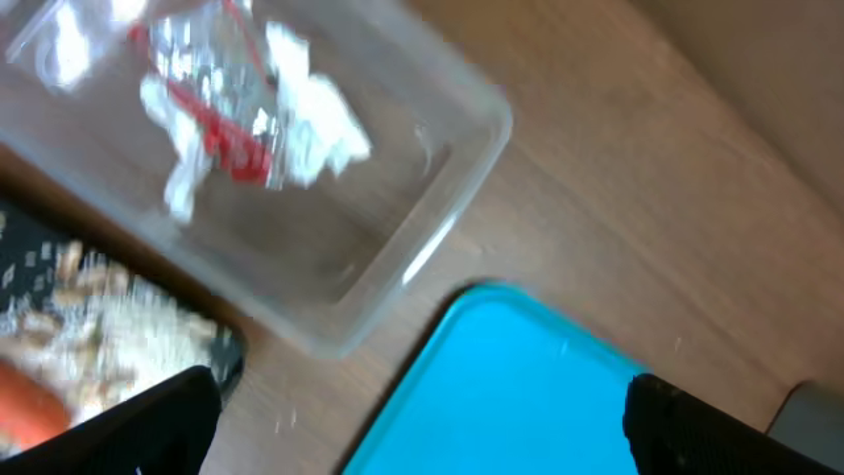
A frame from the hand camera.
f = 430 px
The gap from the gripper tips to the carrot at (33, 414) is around 32.5 centimeters.
